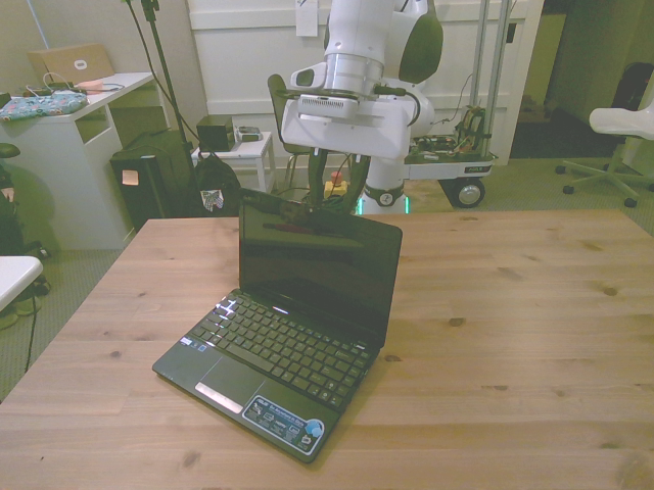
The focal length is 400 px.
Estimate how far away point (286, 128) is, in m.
0.617
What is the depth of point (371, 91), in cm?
54.8
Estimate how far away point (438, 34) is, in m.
0.598
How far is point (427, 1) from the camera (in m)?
0.654
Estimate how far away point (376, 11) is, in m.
0.519
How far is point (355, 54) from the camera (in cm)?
53.1
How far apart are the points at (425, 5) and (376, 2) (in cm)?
18.0
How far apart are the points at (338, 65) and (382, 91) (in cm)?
6.9
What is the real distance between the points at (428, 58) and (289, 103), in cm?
21.9
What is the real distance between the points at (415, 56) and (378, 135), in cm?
15.4
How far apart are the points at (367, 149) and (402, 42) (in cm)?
18.1
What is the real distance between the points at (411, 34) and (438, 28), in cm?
4.5
